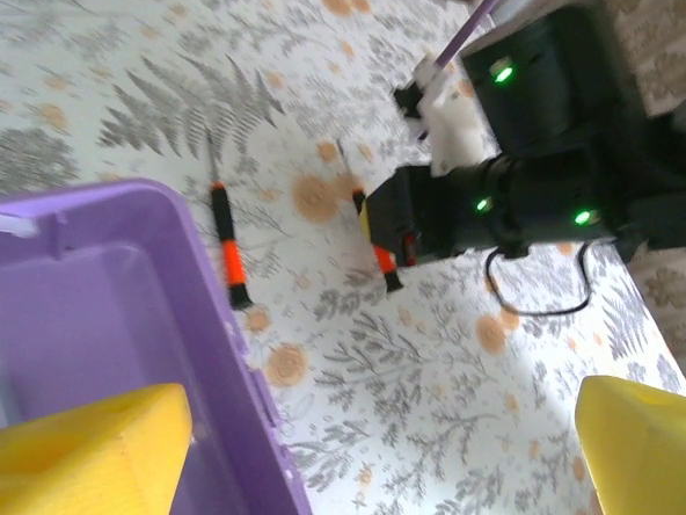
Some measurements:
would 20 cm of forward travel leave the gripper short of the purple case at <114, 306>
no
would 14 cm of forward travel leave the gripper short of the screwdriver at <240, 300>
yes
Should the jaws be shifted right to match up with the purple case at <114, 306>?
no
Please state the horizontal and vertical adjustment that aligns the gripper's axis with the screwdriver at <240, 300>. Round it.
left by 9 cm; down by 10 cm
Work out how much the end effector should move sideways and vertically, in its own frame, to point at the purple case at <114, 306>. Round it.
left by 16 cm; down by 8 cm
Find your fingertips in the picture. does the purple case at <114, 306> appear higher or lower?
higher
